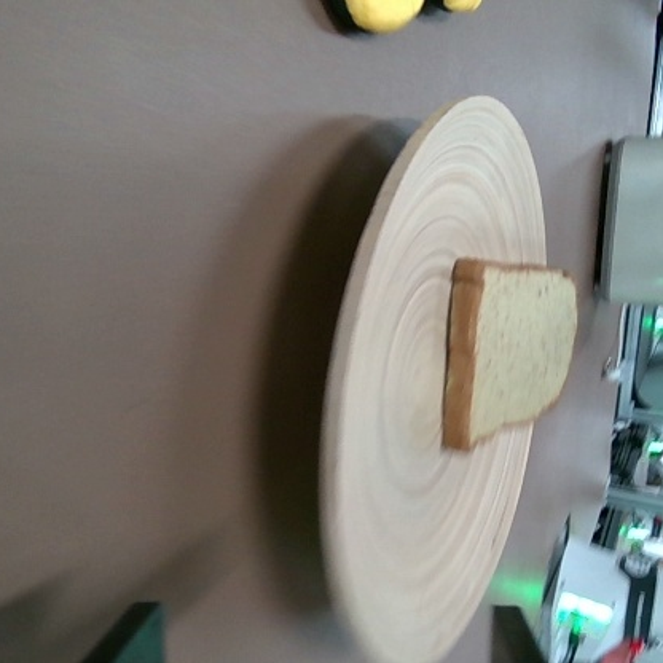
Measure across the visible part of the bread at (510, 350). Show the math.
True size: about 10.4 cm
Opposite edges: (504, 427), (517, 264)
Size in the image = sqrt((517 - 504)^2 + (427 - 264)^2) = 164 px
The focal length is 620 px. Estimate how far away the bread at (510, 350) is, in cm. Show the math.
Depth = focal length * true size / size in the image = 620 * 10.4 / 164 = 39.3 cm
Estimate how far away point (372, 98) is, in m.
0.280
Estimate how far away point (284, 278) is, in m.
0.235
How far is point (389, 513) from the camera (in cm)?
29.8
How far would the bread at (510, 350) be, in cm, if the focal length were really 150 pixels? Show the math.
Depth = focal length * true size / size in the image = 150 * 10.4 / 164 = 9.5 cm
